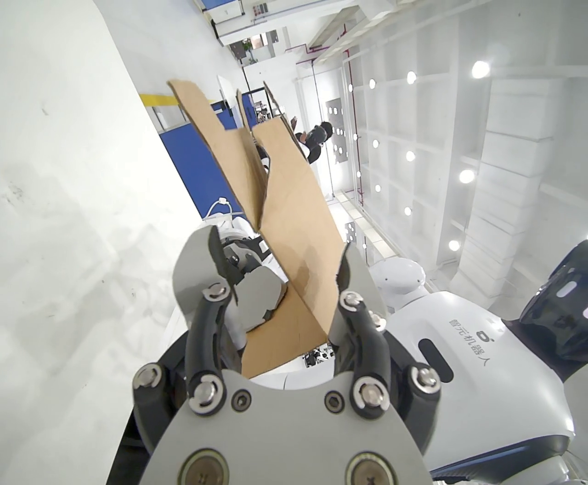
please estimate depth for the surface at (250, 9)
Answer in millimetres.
4650 mm
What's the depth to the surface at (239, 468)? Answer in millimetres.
48 mm
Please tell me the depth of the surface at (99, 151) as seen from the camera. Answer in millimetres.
345 mm
